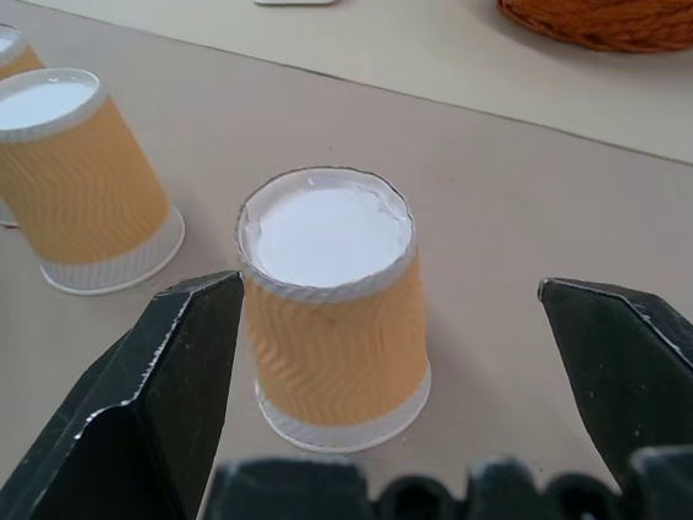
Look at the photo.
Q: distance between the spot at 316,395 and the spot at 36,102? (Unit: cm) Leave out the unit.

16.4

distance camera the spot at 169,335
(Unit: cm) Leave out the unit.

6.8

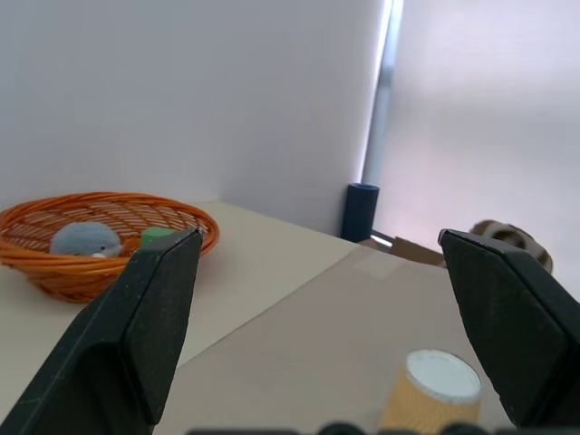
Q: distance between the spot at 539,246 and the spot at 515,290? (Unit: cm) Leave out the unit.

111.7

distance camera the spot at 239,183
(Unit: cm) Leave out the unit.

89.3

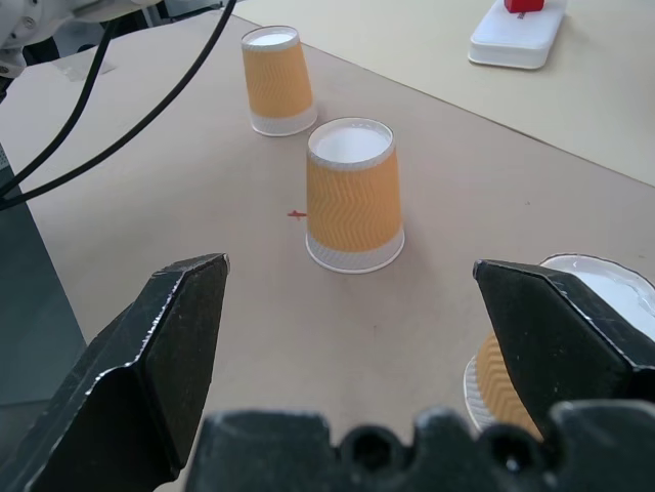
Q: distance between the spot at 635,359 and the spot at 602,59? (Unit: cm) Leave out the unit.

51.5

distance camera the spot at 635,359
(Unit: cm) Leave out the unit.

5.8

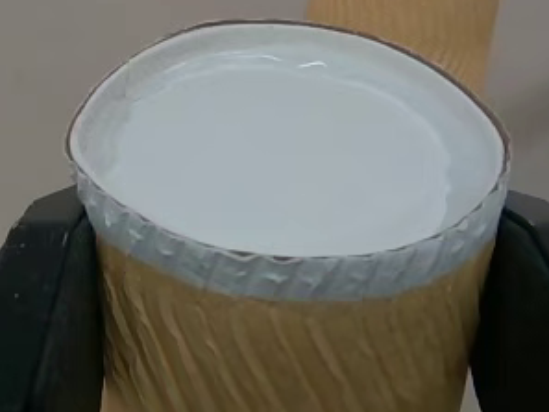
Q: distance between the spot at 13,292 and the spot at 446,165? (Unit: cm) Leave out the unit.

5.0

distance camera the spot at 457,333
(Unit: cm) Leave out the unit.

8.2

